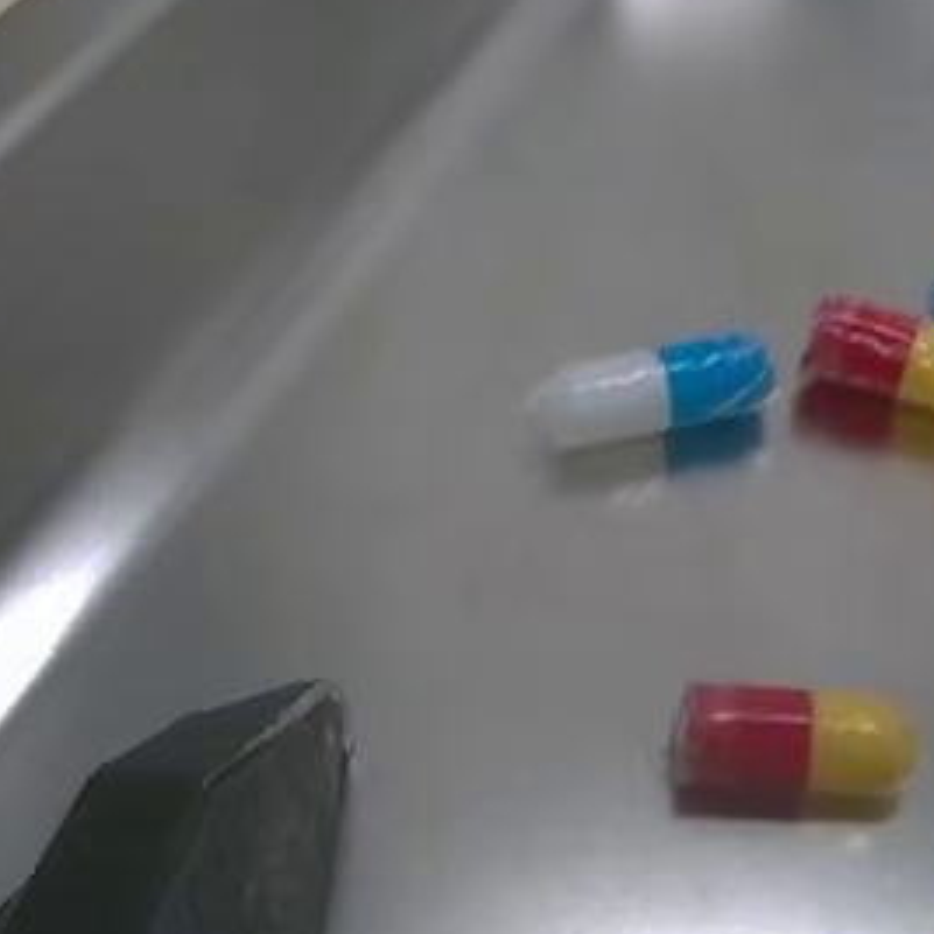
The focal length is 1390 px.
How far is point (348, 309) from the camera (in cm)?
13.4
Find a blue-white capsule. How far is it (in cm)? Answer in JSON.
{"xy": [694, 383], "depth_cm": 12.1}
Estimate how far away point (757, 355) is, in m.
0.122
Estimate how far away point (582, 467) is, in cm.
12.2
